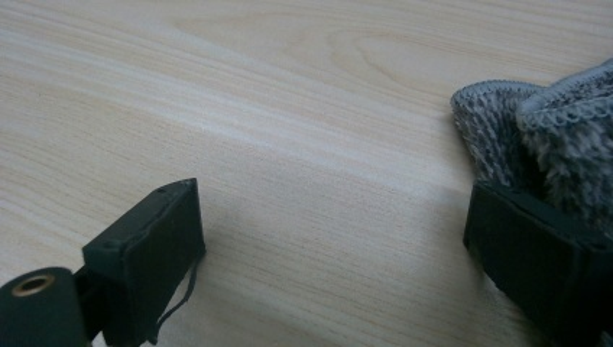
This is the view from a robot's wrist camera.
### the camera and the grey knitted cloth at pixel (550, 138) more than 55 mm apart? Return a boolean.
True

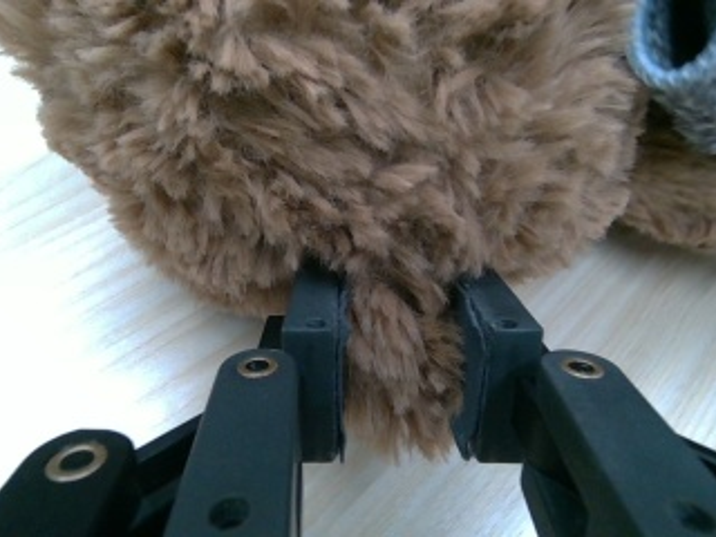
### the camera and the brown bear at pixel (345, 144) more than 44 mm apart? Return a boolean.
True

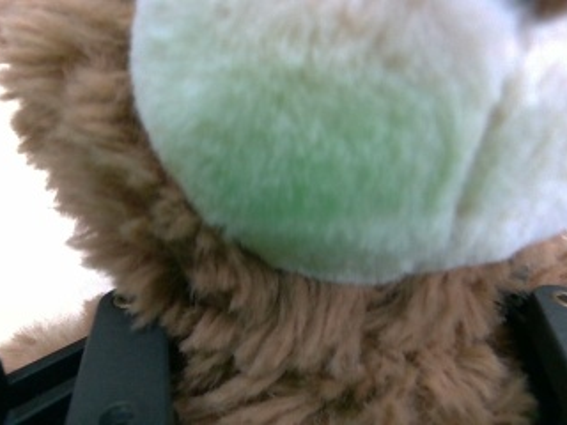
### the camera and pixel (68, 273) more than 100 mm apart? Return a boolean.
True

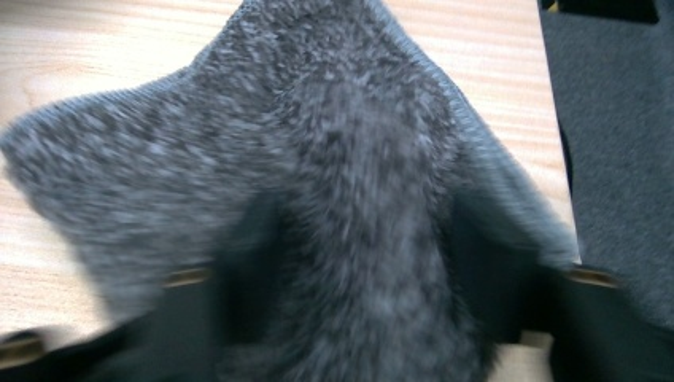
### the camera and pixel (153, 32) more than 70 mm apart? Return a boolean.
True

